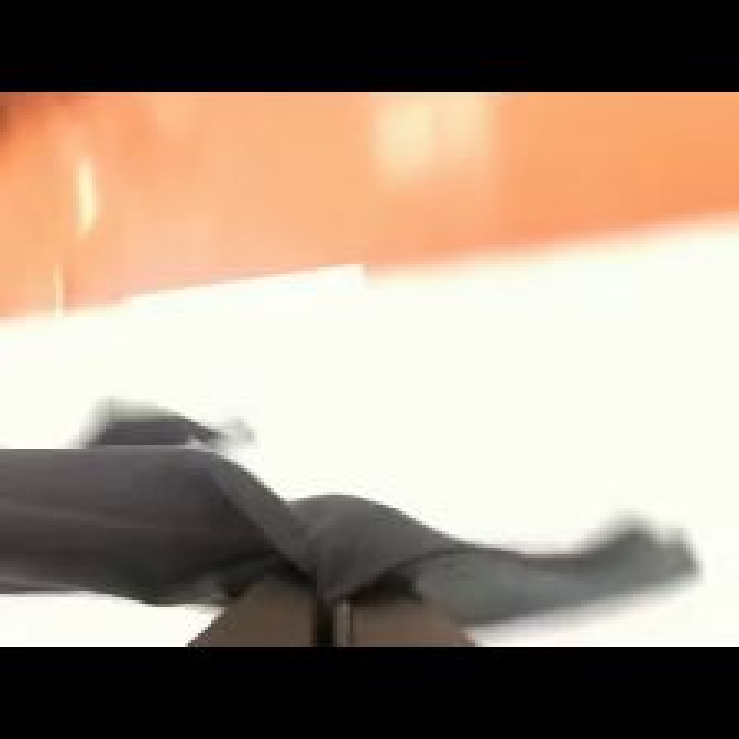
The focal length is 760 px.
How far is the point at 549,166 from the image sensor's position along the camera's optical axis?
0.581 meters

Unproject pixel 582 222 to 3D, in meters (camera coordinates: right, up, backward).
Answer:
(0.201, 0.145, -0.582)

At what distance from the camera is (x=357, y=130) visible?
0.632 m

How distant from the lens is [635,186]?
1.858ft

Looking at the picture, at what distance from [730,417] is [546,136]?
0.247 metres

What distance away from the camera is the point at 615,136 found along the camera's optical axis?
56.1cm

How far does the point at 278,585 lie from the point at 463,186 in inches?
19.83

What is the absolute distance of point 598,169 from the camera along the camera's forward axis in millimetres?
571

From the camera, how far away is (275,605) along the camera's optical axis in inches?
5.76

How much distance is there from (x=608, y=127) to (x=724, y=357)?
190 mm

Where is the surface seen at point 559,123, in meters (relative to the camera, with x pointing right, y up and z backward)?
(0.179, 0.215, -0.569)

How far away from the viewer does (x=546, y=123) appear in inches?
22.49

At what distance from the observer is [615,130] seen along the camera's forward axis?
1.838 ft

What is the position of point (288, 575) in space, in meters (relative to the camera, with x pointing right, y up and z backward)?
(-0.007, -0.036, -0.163)

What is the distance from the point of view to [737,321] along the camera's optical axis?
1.816 ft

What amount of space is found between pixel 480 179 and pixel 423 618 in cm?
51.5
